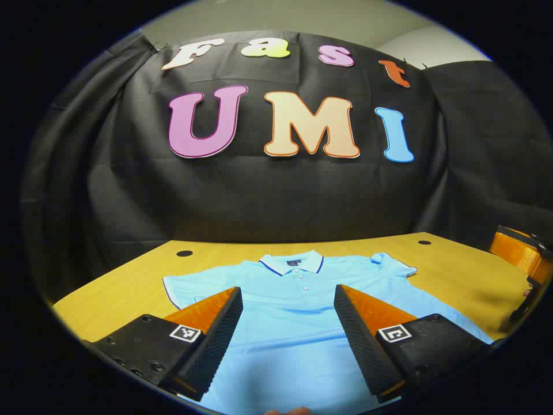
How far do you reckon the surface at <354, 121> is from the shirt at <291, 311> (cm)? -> around 69.8 centimeters
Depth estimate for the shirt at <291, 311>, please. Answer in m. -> around 0.220 meters
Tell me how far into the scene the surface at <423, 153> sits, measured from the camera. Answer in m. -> around 0.577 meters
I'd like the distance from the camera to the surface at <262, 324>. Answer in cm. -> around 19.5 centimeters
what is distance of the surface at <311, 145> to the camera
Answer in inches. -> around 23.0 inches
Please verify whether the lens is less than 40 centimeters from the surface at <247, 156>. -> no
